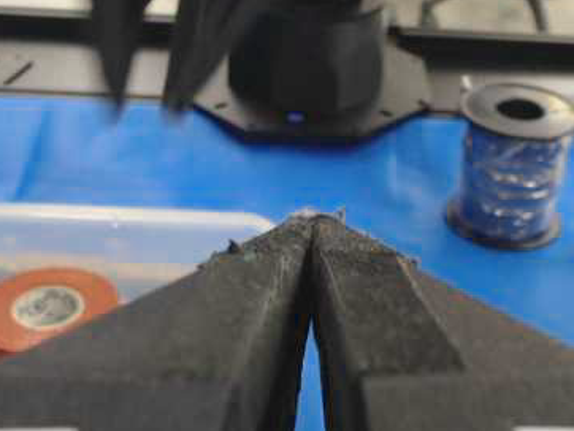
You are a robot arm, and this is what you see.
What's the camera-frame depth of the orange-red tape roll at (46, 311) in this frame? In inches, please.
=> 16.1 inches
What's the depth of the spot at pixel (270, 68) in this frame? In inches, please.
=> 26.2 inches
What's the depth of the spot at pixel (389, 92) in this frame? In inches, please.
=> 28.1 inches
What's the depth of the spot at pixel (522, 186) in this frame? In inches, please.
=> 22.2 inches
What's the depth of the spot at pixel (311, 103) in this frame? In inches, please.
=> 26.5 inches
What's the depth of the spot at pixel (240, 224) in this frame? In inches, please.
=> 18.0 inches
